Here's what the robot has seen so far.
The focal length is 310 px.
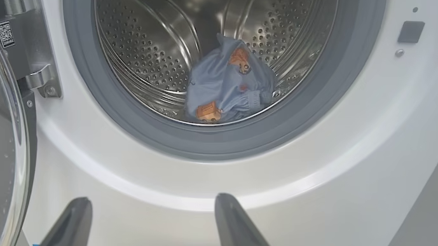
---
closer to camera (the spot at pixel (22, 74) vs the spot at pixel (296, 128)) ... the spot at pixel (22, 74)
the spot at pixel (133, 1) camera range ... 67.0 cm
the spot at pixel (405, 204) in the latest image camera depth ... 48.6 cm
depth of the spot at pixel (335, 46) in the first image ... 40.6 cm
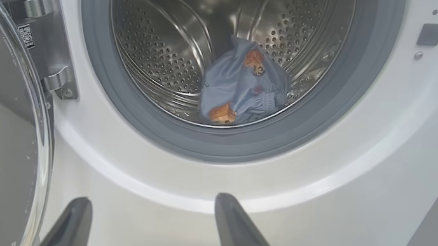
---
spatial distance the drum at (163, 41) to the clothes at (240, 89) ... 30.1 cm
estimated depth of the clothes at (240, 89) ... 51.7 cm
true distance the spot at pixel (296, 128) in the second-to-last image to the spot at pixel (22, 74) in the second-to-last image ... 33.3 cm
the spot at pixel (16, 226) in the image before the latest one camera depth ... 21.2 cm
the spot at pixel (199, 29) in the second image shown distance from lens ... 71.0 cm
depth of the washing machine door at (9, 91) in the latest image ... 20.7 cm
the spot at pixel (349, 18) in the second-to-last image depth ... 38.1 cm
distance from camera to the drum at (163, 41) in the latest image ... 73.1 cm
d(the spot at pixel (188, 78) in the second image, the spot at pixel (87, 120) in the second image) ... 40.7 cm
